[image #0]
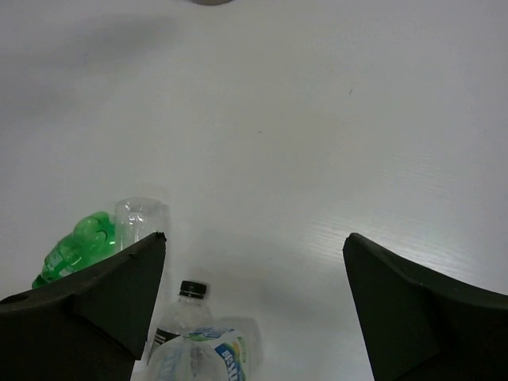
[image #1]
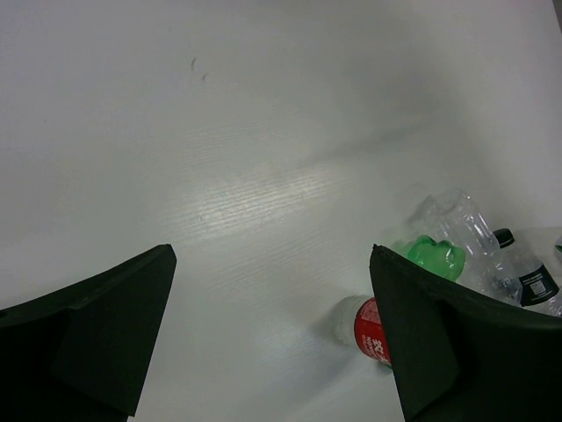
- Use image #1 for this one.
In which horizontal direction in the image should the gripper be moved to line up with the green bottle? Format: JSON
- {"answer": "right"}
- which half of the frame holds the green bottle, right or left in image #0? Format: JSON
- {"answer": "left"}
